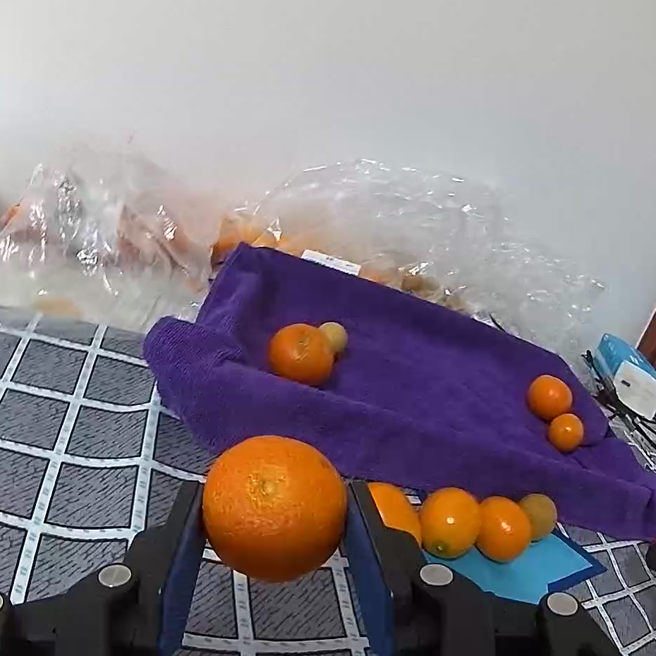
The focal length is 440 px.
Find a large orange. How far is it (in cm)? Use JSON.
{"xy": [274, 499], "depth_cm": 9.9}
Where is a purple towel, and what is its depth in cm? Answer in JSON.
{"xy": [423, 406], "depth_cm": 28.7}
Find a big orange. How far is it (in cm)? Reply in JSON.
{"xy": [506, 527], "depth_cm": 18.4}
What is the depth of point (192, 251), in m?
0.318
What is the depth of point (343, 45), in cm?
36.9
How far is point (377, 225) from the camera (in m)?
0.423
